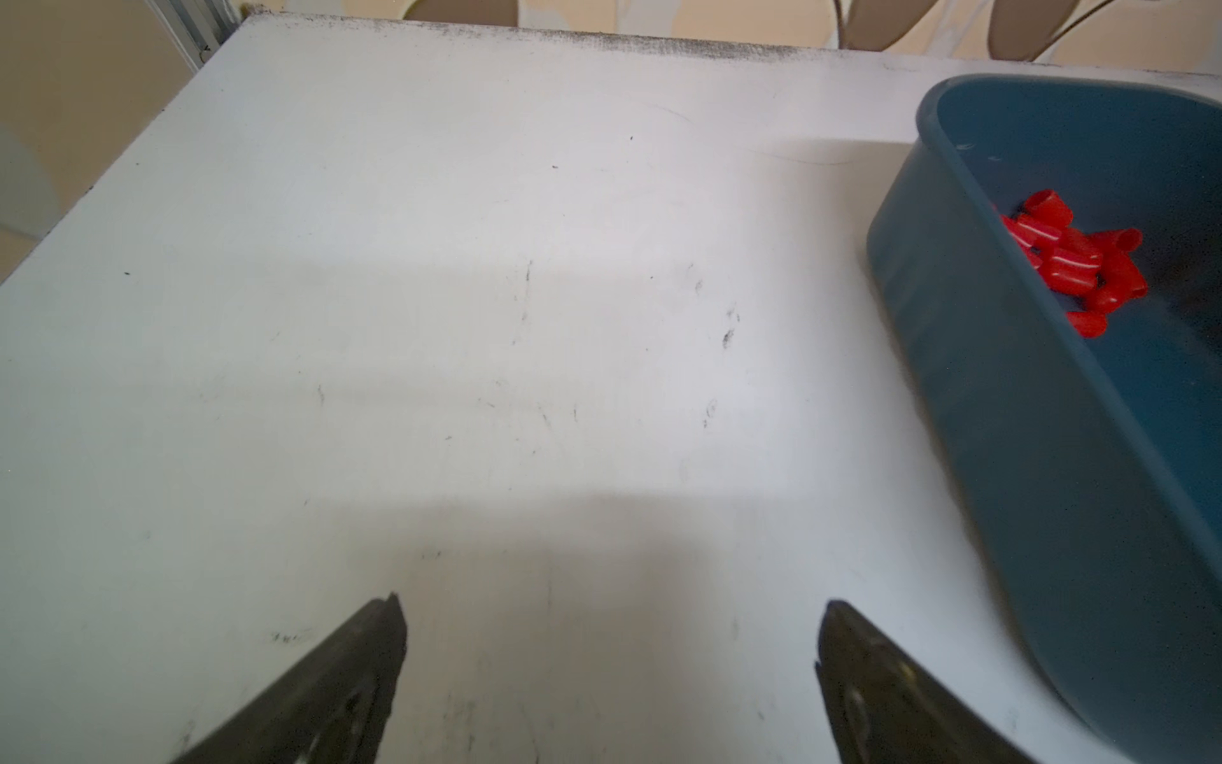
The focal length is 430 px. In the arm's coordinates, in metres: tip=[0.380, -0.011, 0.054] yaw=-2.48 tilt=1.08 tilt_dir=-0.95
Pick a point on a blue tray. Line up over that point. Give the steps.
Blue tray: at (1079, 428)
Spot straight below the gripper: (600, 641)
Gap right in the picture ~ 0.124 m
Gap up in the picture ~ 0.042 m
Picture right, in the arm's axes = (cos(yaw), sin(yaw)) = (cos(-2.48), sin(-2.48)) = (-0.789, -0.614)
Picture up, in the arm's axes = (-sin(yaw), cos(yaw)) = (0.614, -0.789)
Move = gap right * picture right + gap up * picture up = 0.124 * (-0.789, -0.614) + 0.042 * (0.614, -0.789) = (-0.072, -0.109) m
Goal = tip + move = (0.380, -0.011) + (-0.072, -0.109) = (0.308, -0.120) m
Distance to move = sqrt((-0.072)**2 + (-0.109)**2) = 0.131 m
Lined up before moving (within 0.02 m)? 0.131 >= 0.02, so no
